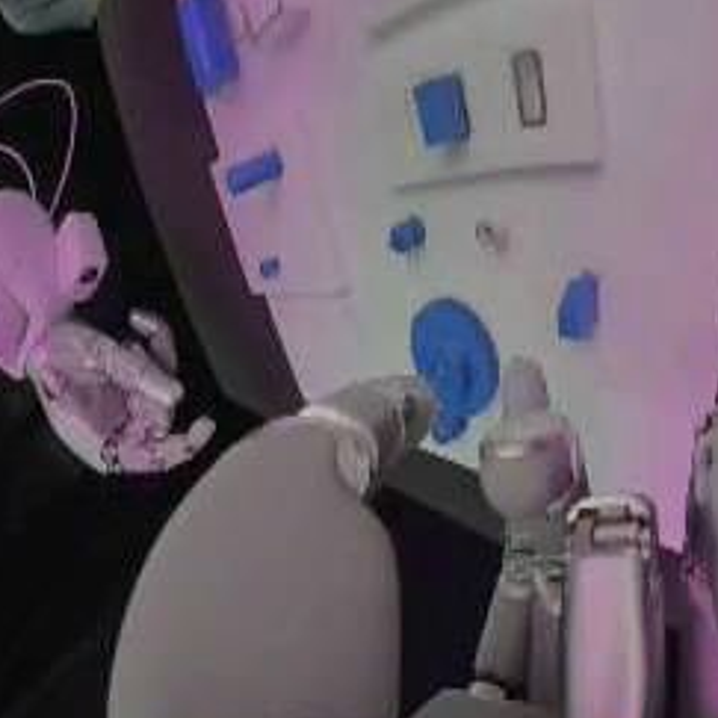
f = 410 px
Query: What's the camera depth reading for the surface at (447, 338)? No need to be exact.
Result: 22 cm
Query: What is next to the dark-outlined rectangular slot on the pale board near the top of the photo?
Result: A blue block-shaped piece is next to the slot, to its left.
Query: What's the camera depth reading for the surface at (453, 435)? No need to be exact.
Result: 25 cm
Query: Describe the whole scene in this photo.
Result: A robot hand with grey fingers reaches toward the edge of a pale work surface lit with a pinkish-purple tint. Several blue pieces of different shapes are spread over the surface, some of them on flat pale boards. Another robot hand is visible at the left against a dark background.
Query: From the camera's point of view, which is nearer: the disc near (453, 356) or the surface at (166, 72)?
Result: the disc near (453, 356)
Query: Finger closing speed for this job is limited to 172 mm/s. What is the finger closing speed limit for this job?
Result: The finger closing speed limit is 172 mm/s.
